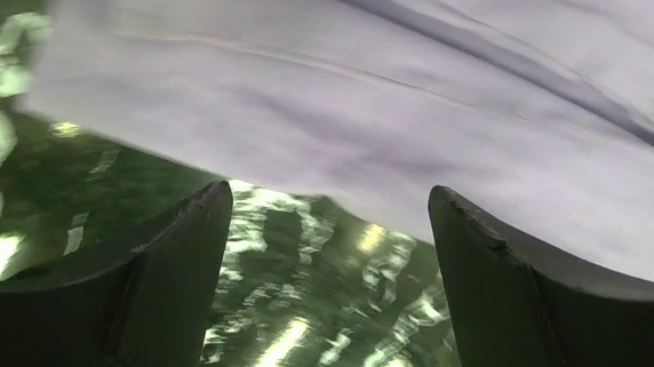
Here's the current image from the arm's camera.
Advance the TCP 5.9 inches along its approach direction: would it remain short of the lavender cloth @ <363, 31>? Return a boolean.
false

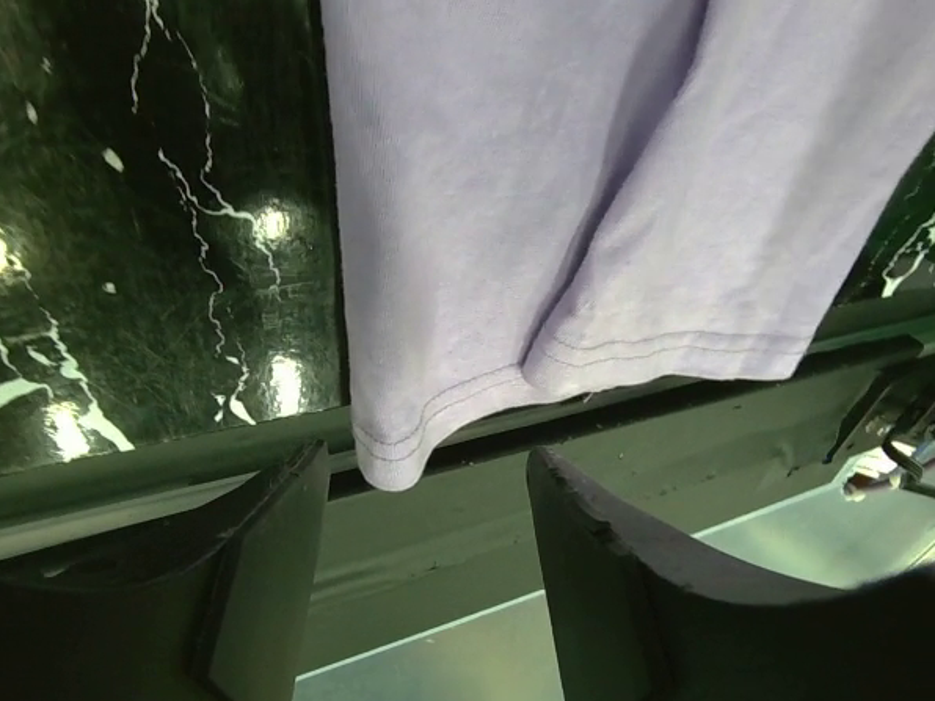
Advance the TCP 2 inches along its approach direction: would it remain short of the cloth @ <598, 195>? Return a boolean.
true

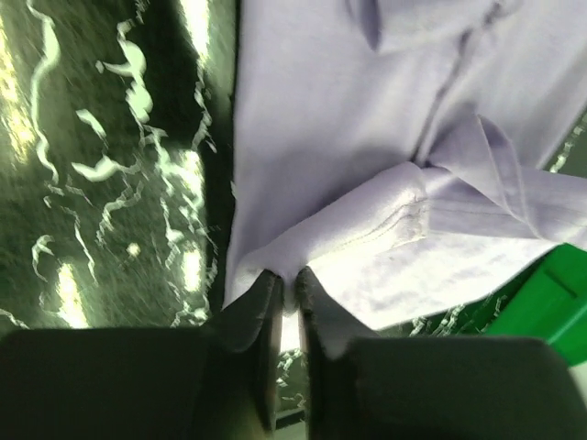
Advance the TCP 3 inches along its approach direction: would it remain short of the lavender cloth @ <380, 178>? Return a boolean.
false

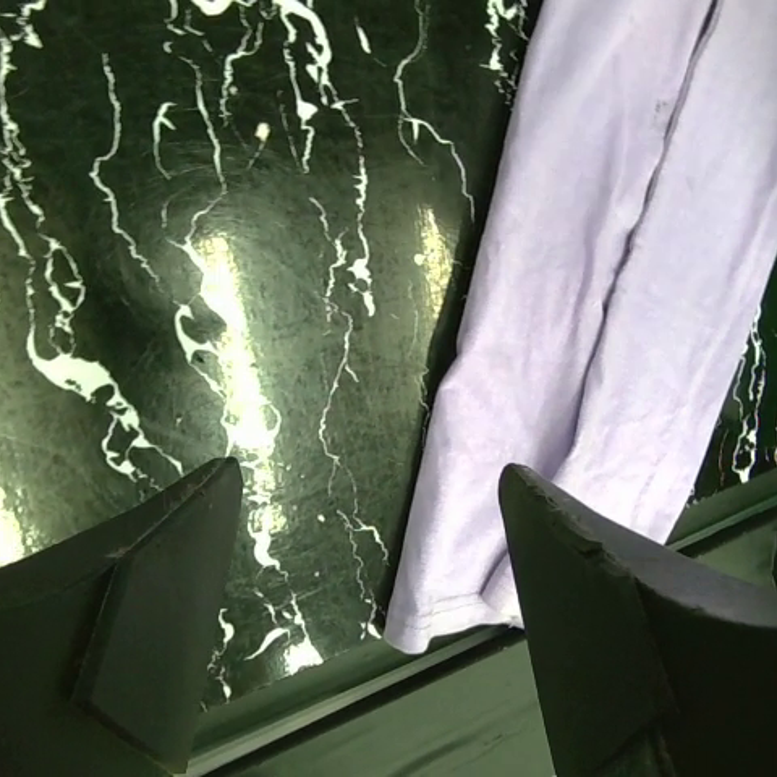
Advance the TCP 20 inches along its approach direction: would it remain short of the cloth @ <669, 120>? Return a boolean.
false

